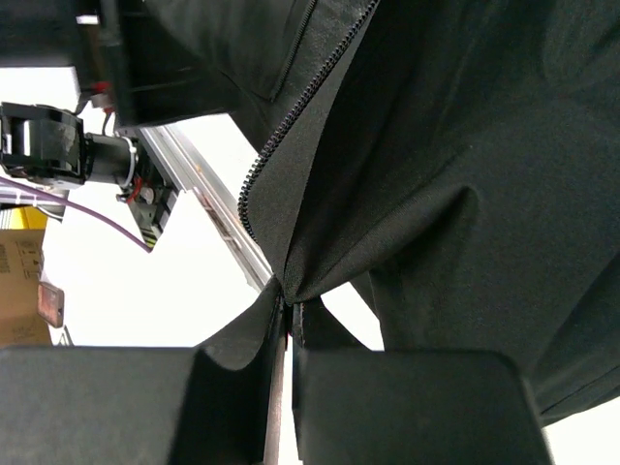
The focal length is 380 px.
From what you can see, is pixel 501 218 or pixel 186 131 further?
pixel 186 131

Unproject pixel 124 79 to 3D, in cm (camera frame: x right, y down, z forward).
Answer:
(-10.6, -9.0, 21.5)

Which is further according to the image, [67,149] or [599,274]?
[67,149]

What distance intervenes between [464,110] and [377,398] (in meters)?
0.193

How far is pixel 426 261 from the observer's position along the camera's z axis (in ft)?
0.680

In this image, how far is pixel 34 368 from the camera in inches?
1.28

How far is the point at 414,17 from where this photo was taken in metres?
0.186

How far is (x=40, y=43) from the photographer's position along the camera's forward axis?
8.59 inches

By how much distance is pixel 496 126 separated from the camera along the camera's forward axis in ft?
0.616

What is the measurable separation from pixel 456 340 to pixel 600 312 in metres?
0.064

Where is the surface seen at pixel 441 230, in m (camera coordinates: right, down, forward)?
(0.070, -0.004, 0.201)

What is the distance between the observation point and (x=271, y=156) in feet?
0.465

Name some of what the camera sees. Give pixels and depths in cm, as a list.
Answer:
- jacket (436,145): 19.5 cm

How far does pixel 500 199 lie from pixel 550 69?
66 millimetres

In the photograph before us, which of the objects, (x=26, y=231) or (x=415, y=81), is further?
(x=26, y=231)

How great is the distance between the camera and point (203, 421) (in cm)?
3.9

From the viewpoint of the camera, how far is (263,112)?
13.04 inches

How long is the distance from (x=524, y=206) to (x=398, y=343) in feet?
0.327
